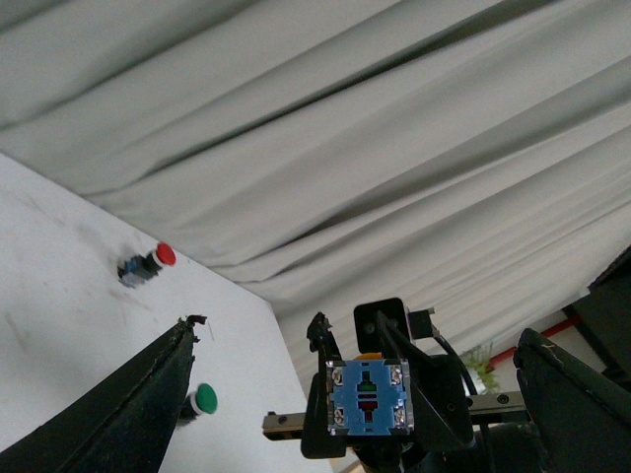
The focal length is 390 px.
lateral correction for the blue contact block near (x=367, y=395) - right
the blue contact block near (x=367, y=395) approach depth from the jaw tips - 28 millimetres
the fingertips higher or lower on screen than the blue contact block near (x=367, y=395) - higher
